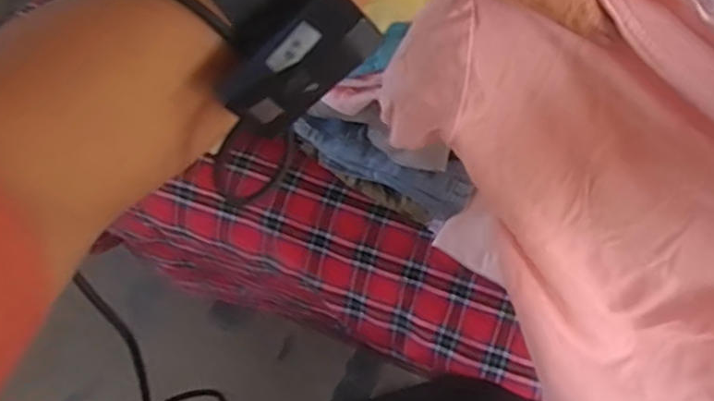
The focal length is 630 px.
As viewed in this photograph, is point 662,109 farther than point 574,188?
No

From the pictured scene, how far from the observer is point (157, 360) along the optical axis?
3.845 feet

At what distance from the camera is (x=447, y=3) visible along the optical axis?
0.348 m

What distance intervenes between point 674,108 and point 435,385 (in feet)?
1.126

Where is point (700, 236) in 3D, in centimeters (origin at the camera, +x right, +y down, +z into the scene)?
(20.8, 2.4, 35.1)

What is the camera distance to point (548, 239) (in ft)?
1.265

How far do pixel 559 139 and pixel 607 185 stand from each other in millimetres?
41

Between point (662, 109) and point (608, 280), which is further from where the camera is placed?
point (608, 280)

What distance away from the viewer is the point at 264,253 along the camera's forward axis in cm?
67.1

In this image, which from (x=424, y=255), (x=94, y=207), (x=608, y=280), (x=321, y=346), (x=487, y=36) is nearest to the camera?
(x=94, y=207)

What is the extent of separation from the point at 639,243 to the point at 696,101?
0.109m

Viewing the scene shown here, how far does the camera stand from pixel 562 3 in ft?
0.992

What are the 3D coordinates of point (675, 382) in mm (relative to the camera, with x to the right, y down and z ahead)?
(226, 131, 425)

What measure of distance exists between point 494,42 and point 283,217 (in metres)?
0.363

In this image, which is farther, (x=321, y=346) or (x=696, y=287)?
(x=321, y=346)

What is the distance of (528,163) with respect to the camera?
36.4 centimetres

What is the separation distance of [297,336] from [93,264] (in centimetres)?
35.1

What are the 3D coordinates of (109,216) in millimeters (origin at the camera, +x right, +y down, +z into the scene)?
(-107, 5, 318)

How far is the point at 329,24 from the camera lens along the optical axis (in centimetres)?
26.1

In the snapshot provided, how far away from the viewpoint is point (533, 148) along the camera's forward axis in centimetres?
36.1

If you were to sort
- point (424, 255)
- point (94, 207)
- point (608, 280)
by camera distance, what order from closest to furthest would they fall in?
point (94, 207) < point (608, 280) < point (424, 255)

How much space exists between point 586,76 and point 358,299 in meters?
0.368

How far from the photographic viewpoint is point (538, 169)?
14.38 inches
